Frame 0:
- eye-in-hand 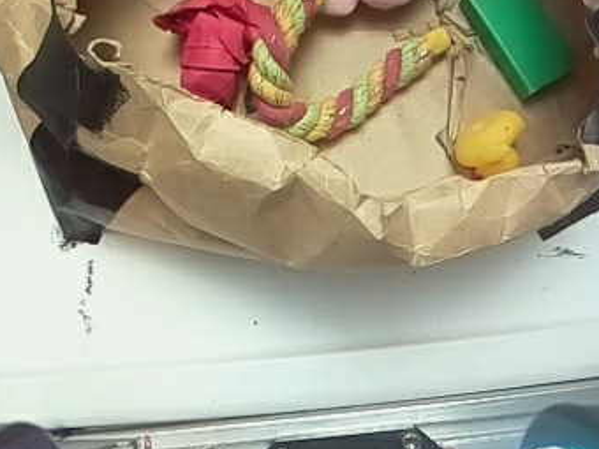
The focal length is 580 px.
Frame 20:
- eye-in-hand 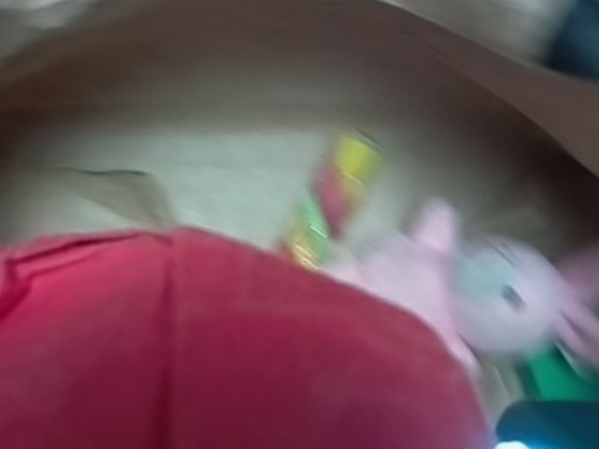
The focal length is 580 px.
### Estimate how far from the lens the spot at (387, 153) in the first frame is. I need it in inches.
11.7

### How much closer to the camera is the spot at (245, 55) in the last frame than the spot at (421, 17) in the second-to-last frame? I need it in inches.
4.6

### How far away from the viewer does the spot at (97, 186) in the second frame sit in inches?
7.6

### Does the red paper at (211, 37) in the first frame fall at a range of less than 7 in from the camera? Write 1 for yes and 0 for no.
0

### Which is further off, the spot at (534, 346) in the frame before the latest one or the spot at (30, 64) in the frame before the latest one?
spot at (534, 346) in the frame before the latest one

